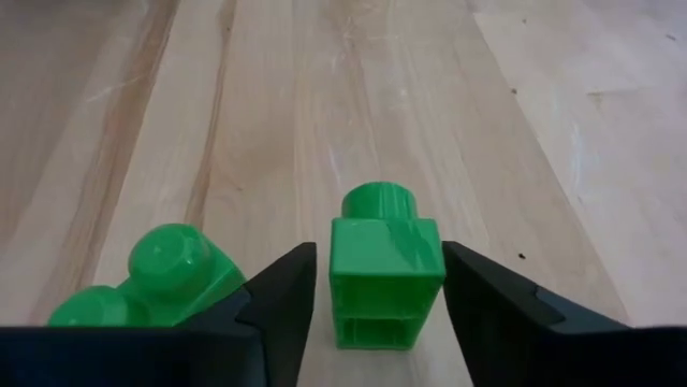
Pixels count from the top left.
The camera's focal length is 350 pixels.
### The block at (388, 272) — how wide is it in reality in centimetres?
3.0cm.

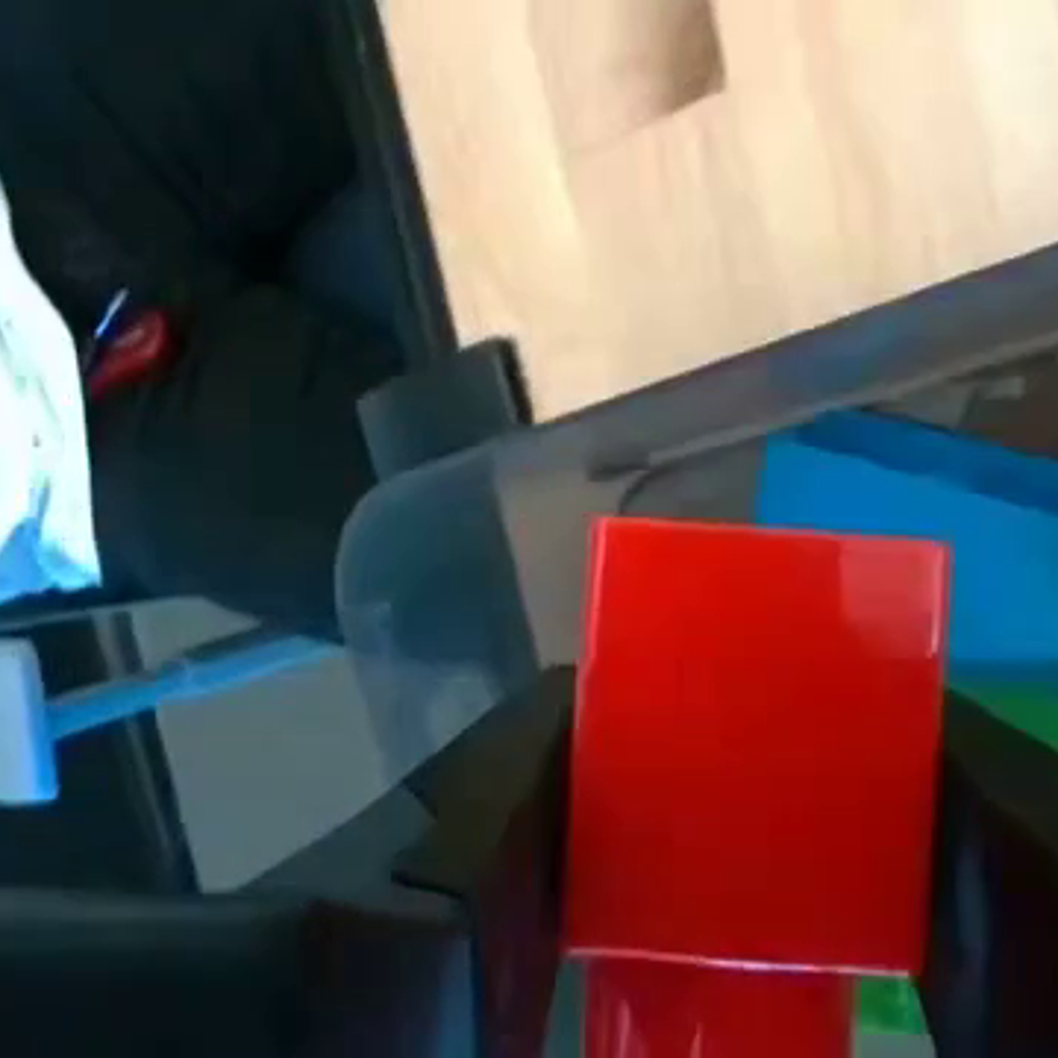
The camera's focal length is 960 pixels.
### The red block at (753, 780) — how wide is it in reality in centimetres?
3.2cm.

